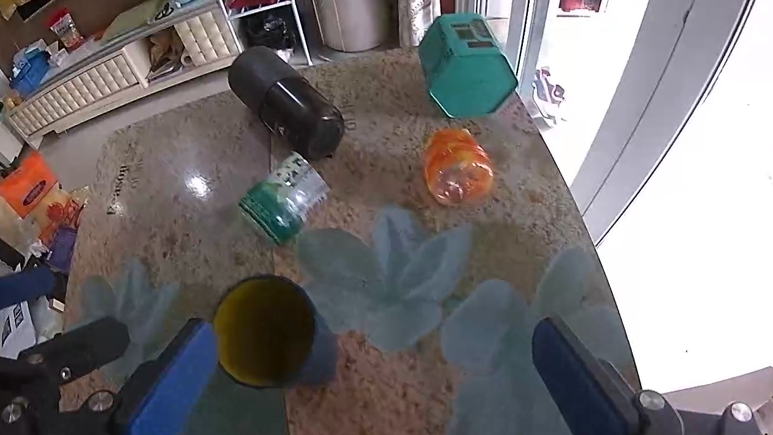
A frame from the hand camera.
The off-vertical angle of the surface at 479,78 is 0°.
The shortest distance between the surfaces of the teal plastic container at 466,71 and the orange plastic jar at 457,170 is 0.07 meters.
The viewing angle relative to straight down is 30°.
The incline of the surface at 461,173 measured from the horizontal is 80°.
